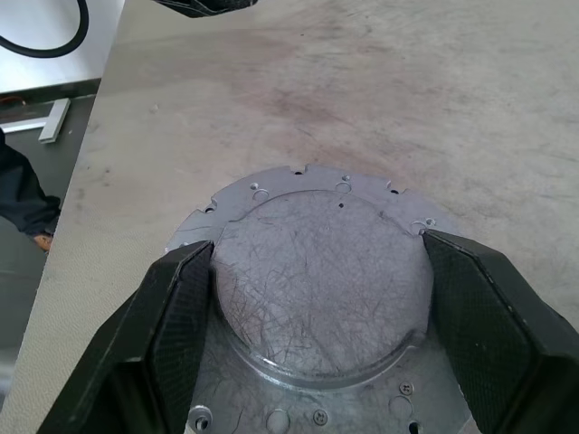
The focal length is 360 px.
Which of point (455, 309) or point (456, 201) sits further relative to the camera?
point (456, 201)

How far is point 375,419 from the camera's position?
0.249 ft

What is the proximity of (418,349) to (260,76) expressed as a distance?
0.638 feet

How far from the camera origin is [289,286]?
0.298 feet

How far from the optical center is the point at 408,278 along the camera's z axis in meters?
0.09

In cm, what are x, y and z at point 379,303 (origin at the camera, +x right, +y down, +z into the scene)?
(2.3, 2.1, 8.7)

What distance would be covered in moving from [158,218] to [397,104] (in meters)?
0.14

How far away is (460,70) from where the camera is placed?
0.685ft

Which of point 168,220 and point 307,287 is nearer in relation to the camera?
point 307,287

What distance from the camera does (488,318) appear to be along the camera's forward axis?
0.07 meters

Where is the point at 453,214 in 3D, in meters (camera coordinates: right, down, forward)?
(0.070, -0.001, 0.148)

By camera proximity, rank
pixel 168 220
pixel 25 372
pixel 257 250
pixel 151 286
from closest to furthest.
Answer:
pixel 151 286, pixel 257 250, pixel 25 372, pixel 168 220

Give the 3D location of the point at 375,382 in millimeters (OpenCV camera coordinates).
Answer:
(20, 38, 80)

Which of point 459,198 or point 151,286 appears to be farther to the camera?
point 459,198

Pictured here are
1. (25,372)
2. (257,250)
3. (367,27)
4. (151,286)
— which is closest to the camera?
(151,286)

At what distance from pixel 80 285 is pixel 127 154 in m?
0.08

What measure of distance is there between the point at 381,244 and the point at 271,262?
3.0 cm

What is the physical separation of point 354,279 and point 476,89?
161 millimetres

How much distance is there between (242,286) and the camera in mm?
91

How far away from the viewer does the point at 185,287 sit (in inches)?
3.08

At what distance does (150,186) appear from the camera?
0.584 feet

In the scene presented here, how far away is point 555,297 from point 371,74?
153 millimetres

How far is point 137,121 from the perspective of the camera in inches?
8.37
